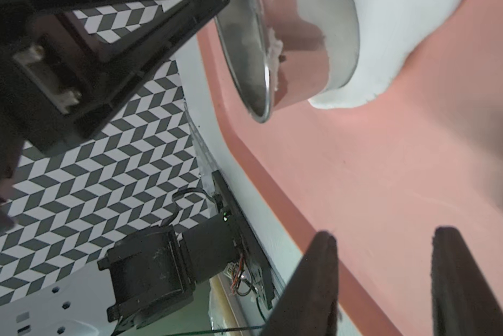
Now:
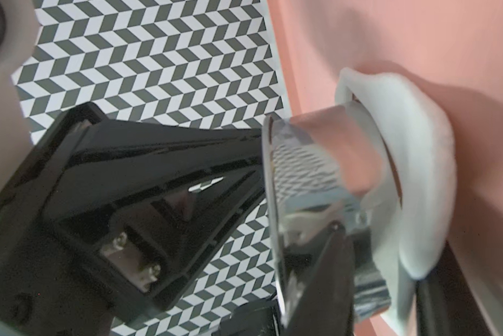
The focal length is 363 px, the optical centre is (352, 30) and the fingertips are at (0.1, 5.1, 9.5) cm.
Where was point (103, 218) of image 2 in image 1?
[17, 18]
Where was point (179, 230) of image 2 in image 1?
[96, 67]
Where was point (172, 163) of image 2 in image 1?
out of view
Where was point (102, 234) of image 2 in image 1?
[16, 38]
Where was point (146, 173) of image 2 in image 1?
out of view
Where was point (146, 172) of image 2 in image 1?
out of view
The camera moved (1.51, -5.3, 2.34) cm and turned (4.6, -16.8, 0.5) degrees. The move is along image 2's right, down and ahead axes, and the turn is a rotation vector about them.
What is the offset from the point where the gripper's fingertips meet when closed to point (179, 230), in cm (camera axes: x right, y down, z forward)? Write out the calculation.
Match in image 1: (96, 67)
Lens distortion: small, but non-square pixels can throw off triangulation
Depth by eye ≈ 16.0 cm
Right of the camera ≈ -7.7 cm
Down from the camera ≈ 8.2 cm
From the fingertips = (right, down, depth) - fingertips = (-7.7, 8.2, 16.0) - (0.1, 5.1, 9.5) = (-7.8, 3.1, 6.5) cm
Is that point where the fingertips would close? no
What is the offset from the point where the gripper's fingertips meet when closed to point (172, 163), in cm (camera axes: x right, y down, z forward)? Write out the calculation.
Match in image 1: out of view, so can't triangulate
Depth by eye ≈ 13.9 cm
Right of the camera ≈ -6.9 cm
Down from the camera ≈ 4.7 cm
From the fingertips = (right, down, depth) - fingertips = (-6.9, 4.7, 13.9) - (0.1, 5.1, 9.5) = (-7.0, -0.4, 4.4) cm
Is that point where the fingertips would close? no
